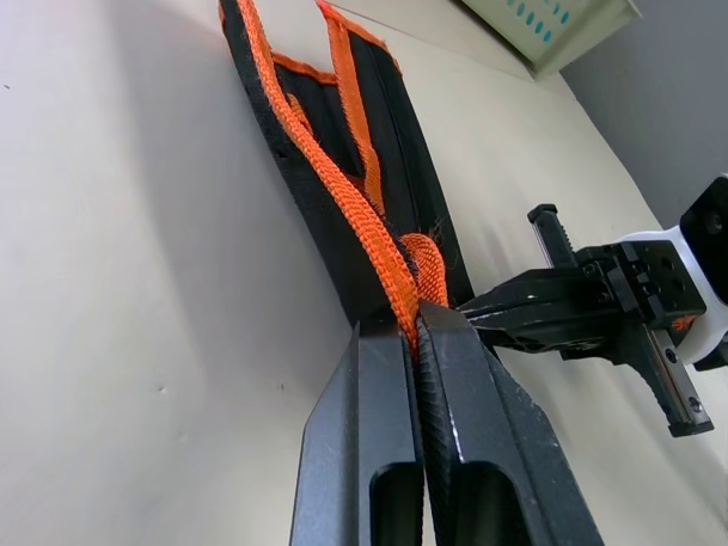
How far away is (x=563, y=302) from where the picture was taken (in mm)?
200

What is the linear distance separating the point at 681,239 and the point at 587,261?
39 millimetres

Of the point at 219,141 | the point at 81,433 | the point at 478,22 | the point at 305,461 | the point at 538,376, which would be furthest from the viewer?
the point at 478,22

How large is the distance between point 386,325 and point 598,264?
0.529 ft

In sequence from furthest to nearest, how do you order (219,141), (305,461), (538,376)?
(538,376), (219,141), (305,461)

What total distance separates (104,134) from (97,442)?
94 millimetres

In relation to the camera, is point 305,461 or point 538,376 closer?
point 305,461

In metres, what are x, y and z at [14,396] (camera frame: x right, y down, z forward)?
(-0.076, 0.027, 0.101)

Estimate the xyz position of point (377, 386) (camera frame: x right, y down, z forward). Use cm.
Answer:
(0.2, 1.7, 6.9)

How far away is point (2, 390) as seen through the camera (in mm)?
100

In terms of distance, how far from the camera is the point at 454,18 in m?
0.465

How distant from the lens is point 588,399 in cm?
28.4

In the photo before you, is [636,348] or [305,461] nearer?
[305,461]

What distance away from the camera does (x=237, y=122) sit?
18.8 cm

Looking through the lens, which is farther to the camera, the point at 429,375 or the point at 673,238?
the point at 673,238

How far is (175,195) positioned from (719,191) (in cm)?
19.9

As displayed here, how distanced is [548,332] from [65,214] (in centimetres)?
17.6

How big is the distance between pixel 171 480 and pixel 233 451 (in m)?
0.018

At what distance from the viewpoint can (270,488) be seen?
0.129 m

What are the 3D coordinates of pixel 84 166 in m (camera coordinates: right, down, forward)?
(-0.083, -0.031, 0.137)

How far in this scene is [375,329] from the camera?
82 mm

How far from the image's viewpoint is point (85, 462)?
0.104m

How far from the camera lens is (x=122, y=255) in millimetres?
132
